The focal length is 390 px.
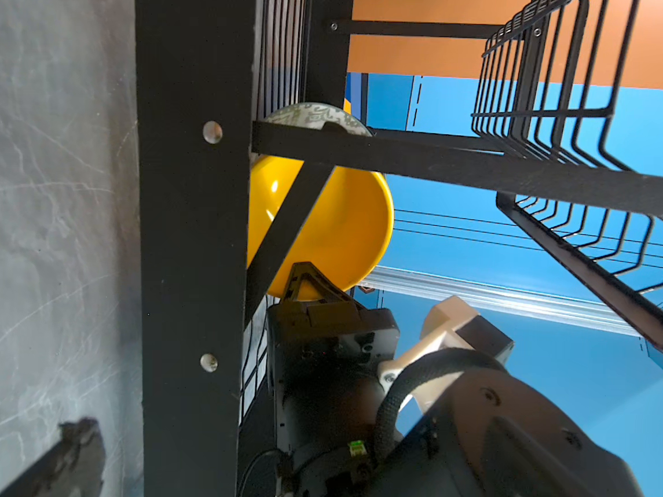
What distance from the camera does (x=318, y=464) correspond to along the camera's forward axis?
0.181m

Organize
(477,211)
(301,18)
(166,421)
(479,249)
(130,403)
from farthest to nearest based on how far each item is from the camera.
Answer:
1. (479,249)
2. (477,211)
3. (301,18)
4. (130,403)
5. (166,421)

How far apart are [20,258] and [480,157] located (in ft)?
0.566

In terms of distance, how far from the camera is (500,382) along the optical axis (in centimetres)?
14.4

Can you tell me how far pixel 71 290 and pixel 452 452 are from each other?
0.519ft

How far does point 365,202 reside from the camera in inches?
10.64

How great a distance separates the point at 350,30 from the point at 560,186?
1.008 feet

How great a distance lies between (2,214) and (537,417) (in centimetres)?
19.2

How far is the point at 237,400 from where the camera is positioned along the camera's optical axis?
17.8 cm

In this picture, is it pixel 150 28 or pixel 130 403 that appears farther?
pixel 130 403

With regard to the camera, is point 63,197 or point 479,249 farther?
point 479,249

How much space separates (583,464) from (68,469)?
0.142 m

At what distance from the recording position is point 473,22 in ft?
1.548

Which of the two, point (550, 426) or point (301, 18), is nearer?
point (550, 426)

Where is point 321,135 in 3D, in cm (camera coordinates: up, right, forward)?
(4.1, -0.5, 14.8)

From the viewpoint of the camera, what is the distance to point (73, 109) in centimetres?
14.6

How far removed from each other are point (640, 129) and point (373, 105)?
0.368 meters

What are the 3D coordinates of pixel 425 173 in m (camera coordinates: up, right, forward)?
(0.027, 0.034, 0.147)

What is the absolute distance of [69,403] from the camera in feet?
0.567

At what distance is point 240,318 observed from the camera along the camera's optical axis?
167mm

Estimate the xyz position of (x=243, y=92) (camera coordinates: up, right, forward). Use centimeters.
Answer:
(5.6, -3.4, 14.2)

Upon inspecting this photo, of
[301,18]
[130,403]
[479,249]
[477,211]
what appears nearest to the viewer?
[130,403]

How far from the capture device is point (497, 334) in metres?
0.256
